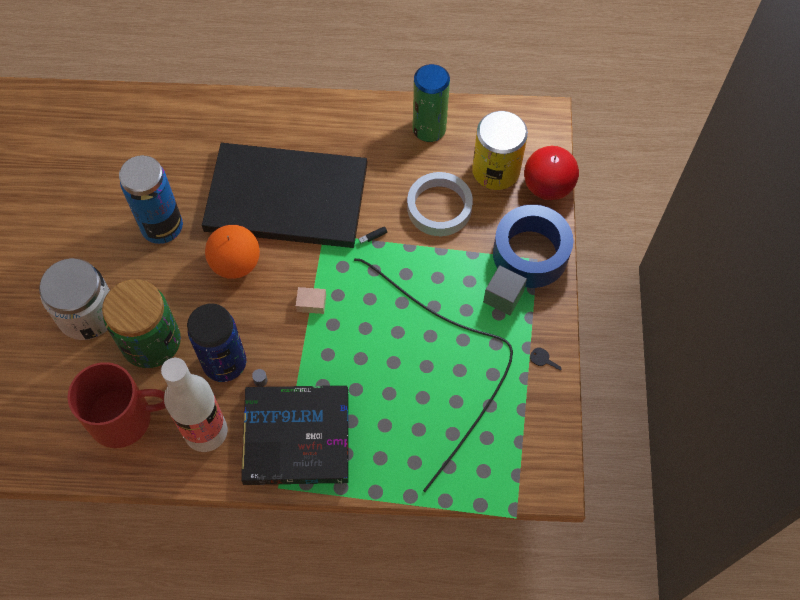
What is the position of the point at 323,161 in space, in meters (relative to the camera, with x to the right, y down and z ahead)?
(-0.117, -0.211, 1.622)

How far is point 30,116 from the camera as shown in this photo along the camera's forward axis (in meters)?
1.68

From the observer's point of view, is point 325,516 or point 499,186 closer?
point 499,186

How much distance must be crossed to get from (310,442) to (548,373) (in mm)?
348

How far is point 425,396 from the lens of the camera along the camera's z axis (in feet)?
4.87

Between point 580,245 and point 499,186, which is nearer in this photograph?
point 499,186

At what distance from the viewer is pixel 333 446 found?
4.681 feet

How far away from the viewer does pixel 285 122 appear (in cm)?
167.7

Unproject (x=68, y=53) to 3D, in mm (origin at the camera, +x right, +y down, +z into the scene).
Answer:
(-773, -575, 2479)

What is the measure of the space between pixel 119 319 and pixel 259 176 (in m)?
0.34

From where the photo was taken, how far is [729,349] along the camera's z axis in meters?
1.58

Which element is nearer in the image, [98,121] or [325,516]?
[98,121]

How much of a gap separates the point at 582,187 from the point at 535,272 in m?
0.87

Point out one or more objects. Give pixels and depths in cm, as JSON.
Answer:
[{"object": "can", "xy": [430, 102], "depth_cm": 156.4}]

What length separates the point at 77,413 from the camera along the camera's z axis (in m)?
1.40

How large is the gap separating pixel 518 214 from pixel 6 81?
2.793 ft

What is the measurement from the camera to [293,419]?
1443 mm

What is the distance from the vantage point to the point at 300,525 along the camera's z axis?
6.599 ft
